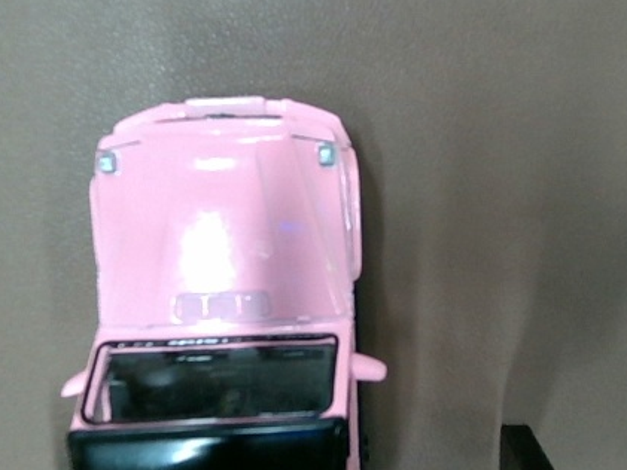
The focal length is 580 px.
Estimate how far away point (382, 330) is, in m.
0.140
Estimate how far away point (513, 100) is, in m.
0.130
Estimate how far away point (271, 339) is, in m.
0.111
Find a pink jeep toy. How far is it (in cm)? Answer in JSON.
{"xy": [216, 430], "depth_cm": 9.8}
